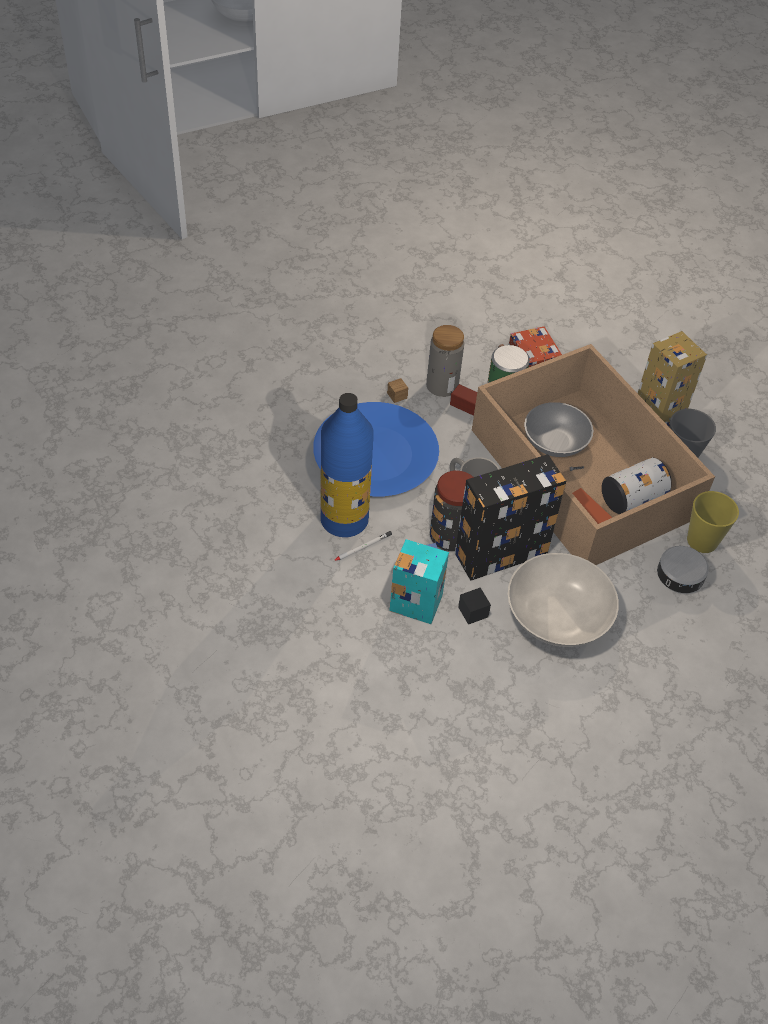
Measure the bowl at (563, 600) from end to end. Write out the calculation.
True span: about 18.8 cm
Edges: (508, 600), (618, 600)
Span in pixels = 618 - 508 = 110 px
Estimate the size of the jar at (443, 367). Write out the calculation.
True span: about 14.7 cm
Edges: (440, 396), (449, 325)
Span in pixels = sqrt((449 - 440)^2 + (396 - 325)^2) = 72 px
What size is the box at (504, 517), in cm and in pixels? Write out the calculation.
True span: about 18.8 cm
Edges: (458, 533), (561, 499)
Span in pixels = sqrt((561 - 458)^2 + (533 - 499)^2) = 108 px
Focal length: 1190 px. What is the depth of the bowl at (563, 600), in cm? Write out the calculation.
Depth = focal length * true span / span in pixels = 1190 * 18.8 / 110 = 203.4 cm
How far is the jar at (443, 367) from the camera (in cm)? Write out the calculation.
Depth = focal length * true span / span in pixels = 1190 * 14.7 / 72 = 243.0 cm
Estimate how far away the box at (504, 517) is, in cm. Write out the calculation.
Depth = focal length * true span / span in pixels = 1190 * 18.8 / 108 = 207.1 cm
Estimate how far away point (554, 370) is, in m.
2.294
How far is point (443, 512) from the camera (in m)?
2.046
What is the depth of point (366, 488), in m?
2.058
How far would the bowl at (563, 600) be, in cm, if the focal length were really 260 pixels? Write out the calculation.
Depth = focal length * true span / span in pixels = 260 * 18.8 / 110 = 44.4 cm
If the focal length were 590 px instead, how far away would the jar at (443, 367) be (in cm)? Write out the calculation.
Depth = focal length * true span / span in pixels = 590 * 14.7 / 72 = 120.5 cm
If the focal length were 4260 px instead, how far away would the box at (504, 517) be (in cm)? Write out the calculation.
Depth = focal length * true span / span in pixels = 4260 * 18.8 / 108 = 741.6 cm
